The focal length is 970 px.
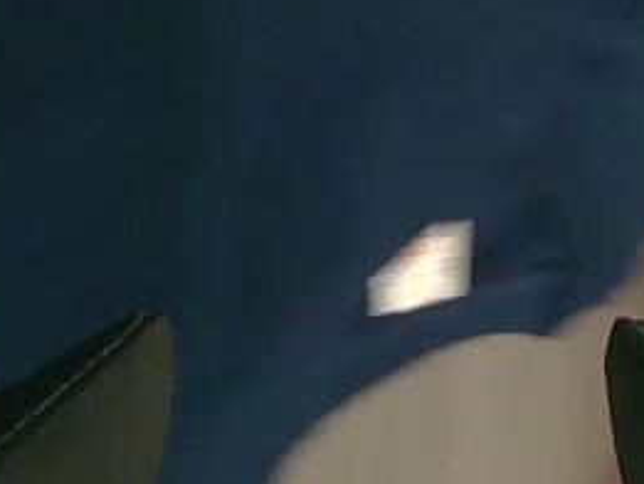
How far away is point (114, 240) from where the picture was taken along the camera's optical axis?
0.23 metres

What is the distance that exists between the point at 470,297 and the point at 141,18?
0.16m

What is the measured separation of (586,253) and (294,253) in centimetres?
13.9

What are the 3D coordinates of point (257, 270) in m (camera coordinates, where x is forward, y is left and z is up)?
(0.262, 0.017, -0.007)

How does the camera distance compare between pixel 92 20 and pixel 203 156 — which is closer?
pixel 92 20

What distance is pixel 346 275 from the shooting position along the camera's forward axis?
11.24 inches

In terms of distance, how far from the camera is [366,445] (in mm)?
339

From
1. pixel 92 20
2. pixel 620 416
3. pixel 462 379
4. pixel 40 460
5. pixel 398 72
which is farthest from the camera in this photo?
pixel 462 379

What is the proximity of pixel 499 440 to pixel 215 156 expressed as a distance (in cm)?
20.9

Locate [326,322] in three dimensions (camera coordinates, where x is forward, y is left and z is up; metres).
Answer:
(0.288, -0.002, -0.024)

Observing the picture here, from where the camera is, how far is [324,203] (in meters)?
0.27

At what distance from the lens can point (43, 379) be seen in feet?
0.37

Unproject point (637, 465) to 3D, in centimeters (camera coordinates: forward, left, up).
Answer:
(12.7, -4.2, -3.0)

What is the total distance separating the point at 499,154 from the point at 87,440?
21.5 cm

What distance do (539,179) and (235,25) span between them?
139 mm

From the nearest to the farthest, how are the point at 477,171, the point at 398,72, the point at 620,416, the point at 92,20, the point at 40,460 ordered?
the point at 40,460, the point at 620,416, the point at 92,20, the point at 398,72, the point at 477,171

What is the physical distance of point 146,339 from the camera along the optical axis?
13.7 cm

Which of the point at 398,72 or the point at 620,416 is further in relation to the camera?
the point at 398,72

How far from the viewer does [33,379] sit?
114 mm

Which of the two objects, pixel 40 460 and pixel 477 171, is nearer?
pixel 40 460

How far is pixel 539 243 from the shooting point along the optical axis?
0.34 metres

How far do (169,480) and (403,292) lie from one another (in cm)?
9.0

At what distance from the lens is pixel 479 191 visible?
30.8cm
